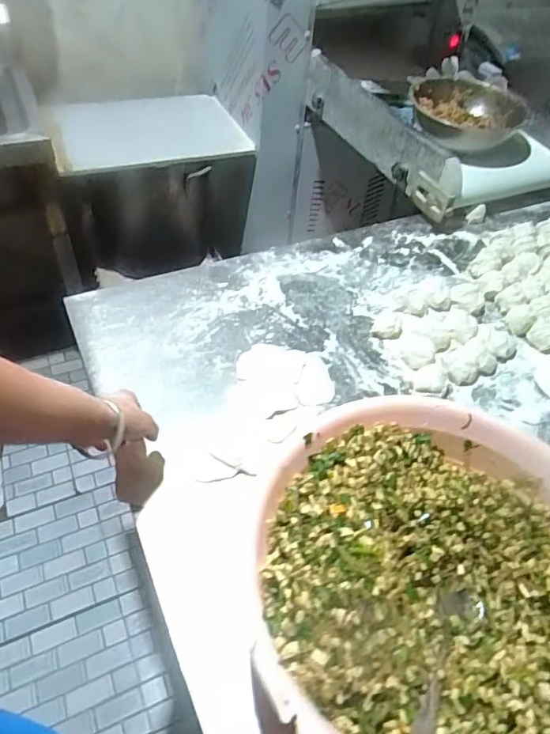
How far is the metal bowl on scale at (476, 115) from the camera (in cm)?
104.0
